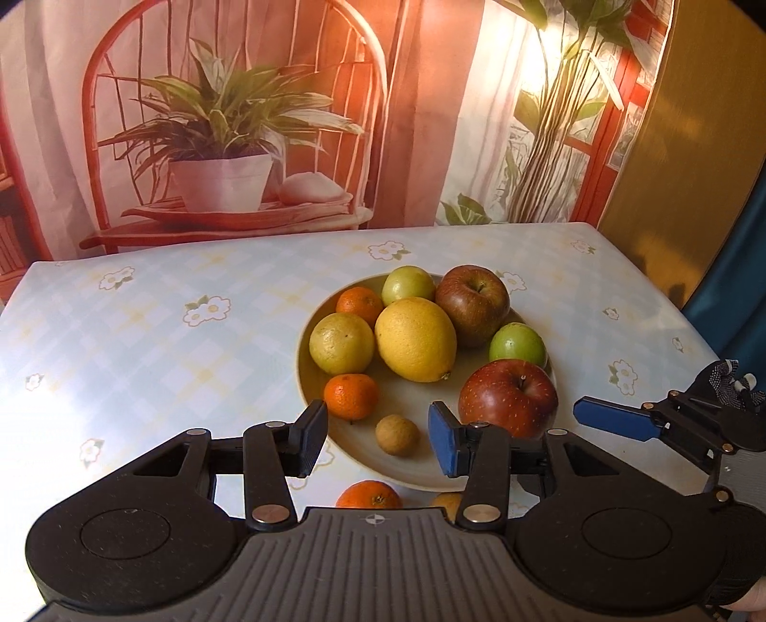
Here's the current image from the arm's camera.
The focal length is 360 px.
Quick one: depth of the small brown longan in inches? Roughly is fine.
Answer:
8 inches
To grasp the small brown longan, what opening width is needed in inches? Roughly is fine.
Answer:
1 inch
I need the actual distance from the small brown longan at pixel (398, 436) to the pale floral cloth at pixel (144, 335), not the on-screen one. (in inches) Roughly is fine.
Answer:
9 inches
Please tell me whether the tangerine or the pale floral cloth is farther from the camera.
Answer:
the pale floral cloth
